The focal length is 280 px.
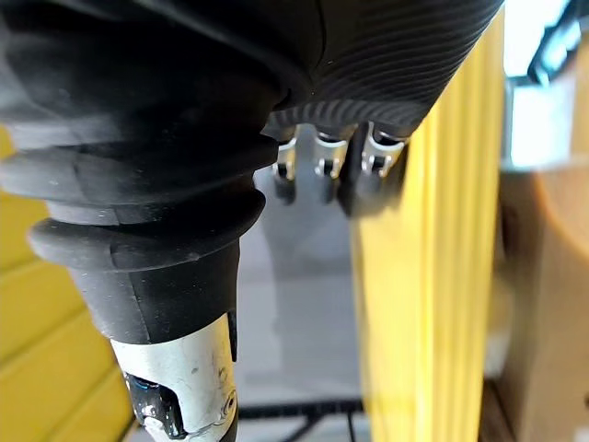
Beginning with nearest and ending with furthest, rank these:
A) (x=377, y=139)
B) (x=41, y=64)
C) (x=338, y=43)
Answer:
(x=41, y=64), (x=338, y=43), (x=377, y=139)

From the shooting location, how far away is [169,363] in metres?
0.088

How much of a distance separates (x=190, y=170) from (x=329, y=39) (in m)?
0.043

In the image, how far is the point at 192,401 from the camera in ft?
0.315

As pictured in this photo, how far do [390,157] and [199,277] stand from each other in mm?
123

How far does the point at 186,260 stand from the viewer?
71 mm

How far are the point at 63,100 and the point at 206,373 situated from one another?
0.289ft

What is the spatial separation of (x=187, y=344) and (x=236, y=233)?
4.1 centimetres

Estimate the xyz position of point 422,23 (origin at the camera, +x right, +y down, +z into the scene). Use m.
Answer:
(0.032, -0.049, 0.065)

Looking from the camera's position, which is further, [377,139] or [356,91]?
[377,139]

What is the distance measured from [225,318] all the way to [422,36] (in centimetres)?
10.0

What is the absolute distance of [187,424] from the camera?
97 millimetres

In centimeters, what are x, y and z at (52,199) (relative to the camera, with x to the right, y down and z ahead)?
(-5.0, -0.7, 5.9)

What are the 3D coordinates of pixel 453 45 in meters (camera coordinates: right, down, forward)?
(0.045, -0.050, 0.074)

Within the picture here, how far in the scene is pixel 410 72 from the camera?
0.082 metres

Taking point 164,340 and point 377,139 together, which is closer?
point 164,340

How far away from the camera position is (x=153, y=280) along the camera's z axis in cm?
7.6

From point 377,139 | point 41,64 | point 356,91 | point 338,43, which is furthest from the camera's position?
point 377,139

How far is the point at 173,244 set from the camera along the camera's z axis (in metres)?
0.067

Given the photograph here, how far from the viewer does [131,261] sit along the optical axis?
0.065 meters

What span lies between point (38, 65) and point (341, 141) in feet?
0.448

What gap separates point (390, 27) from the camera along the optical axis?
0.063 metres

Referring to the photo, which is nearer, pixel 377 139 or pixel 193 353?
pixel 193 353
